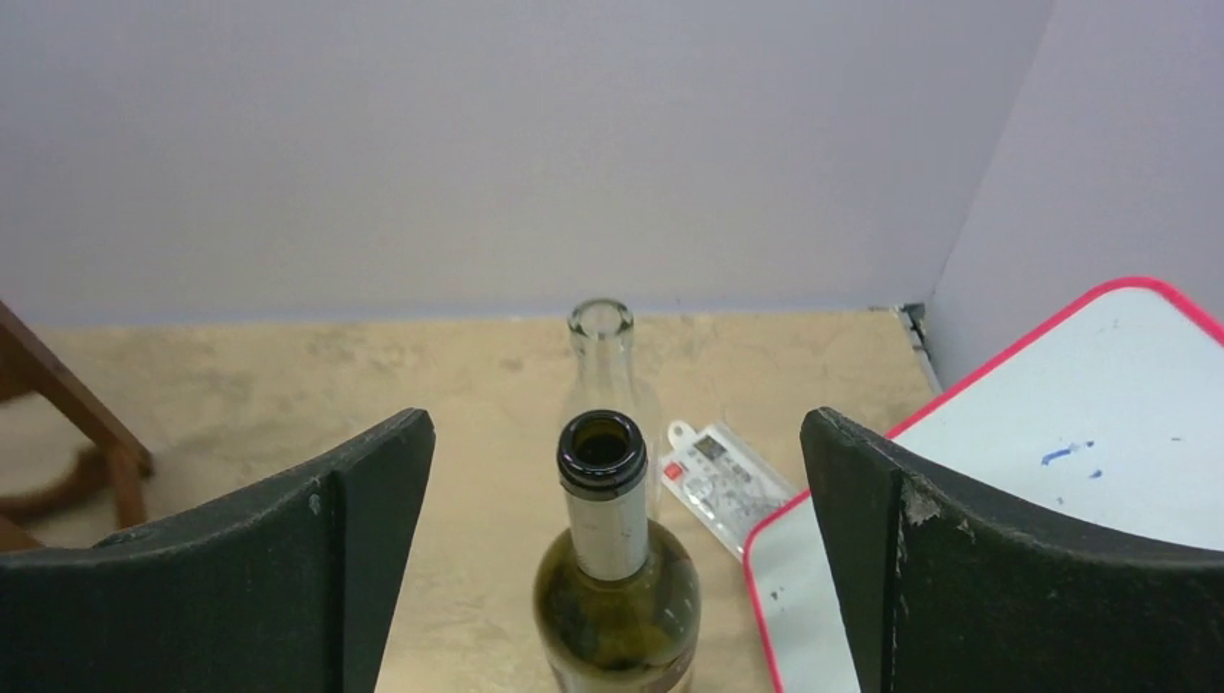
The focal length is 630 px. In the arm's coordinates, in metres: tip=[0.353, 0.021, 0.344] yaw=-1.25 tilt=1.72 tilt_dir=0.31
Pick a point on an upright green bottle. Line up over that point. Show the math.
Upright green bottle: pixel (605, 497)
Where the gripper would land: (645, 661)
Error right in the image ~ -0.008 m
Error up in the image ~ 0.015 m
Image right, in the arm's axes = (cos(yaw), sin(yaw)) = (cos(-1.25), sin(-1.25)) = (0.315, -0.949)
Image up, in the arm's axes = (-sin(yaw), cos(yaw)) = (0.949, 0.315)
Move = error right * image right + error up * image up = -0.008 * (0.315, -0.949) + 0.015 * (0.949, 0.315) = (0.012, 0.012) m
Target = tip + move = (0.353, 0.021) + (0.012, 0.012) = (0.365, 0.033) m
Length of the move = sqrt(0.012**2 + 0.012**2) = 0.017 m
Lined up already (within 0.02 m)? 0.017 < 0.02, so yes
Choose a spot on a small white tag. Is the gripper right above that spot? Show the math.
Small white tag: pixel (719, 478)
Where the gripper would land: (645, 661)
Error right in the image ~ 0.059 m
Error up in the image ~ 0.213 m
Image right, in the arm's axes = (cos(yaw), sin(yaw)) = (cos(-1.25), sin(-1.25)) = (0.315, -0.949)
Image up, in the arm's axes = (-sin(yaw), cos(yaw)) = (0.949, 0.315)
Move = error right * image right + error up * image up = 0.059 * (0.315, -0.949) + 0.213 * (0.949, 0.315) = (0.221, 0.011) m
Target = tip + move = (0.353, 0.021) + (0.221, 0.011) = (0.574, 0.032) m
Length of the move = sqrt(0.221**2 + 0.011**2) = 0.221 m
Lined up (within 0.02 m)? 0.221 >= 0.02, so no
